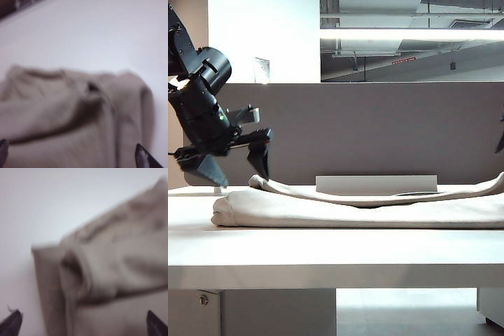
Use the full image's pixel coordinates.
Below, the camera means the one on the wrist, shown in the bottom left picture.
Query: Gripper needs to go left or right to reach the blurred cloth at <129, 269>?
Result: right
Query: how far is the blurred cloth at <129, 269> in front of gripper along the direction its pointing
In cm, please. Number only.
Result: 3.7
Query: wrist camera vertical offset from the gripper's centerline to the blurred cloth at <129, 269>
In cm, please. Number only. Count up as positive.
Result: 0.8
